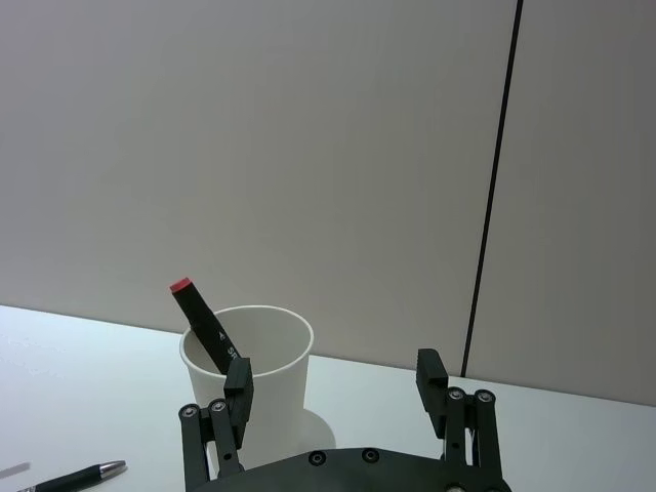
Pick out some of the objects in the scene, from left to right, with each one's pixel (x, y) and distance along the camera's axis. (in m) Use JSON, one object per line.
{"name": "black marker", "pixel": [209, 331], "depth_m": 0.281}
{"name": "white cup", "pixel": [278, 342], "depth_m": 0.313}

